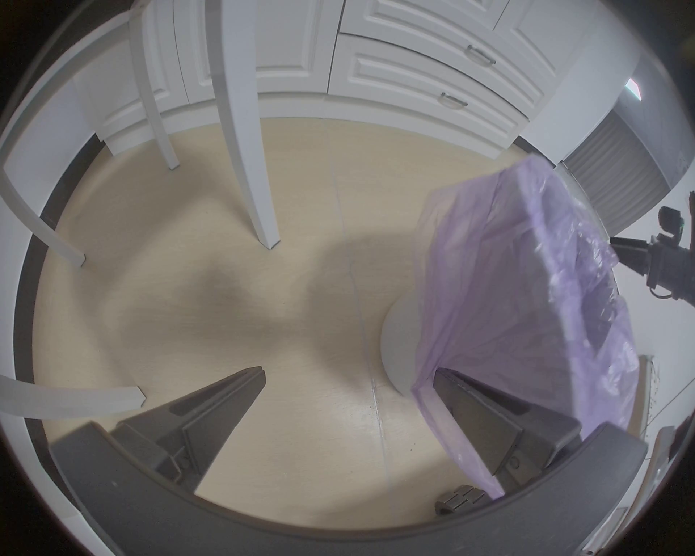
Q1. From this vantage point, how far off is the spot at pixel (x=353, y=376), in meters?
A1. Approx. 0.242 meters

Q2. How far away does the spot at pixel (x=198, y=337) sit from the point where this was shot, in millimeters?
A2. Approx. 217 millimeters

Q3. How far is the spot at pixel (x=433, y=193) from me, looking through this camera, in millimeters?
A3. Approx. 414 millimeters

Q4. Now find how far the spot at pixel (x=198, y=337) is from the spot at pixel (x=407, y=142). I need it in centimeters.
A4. Approx. 71.5 centimeters

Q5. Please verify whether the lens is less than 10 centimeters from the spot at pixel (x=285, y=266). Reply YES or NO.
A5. NO

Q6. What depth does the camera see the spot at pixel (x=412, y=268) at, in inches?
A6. Approx. 12.8 inches

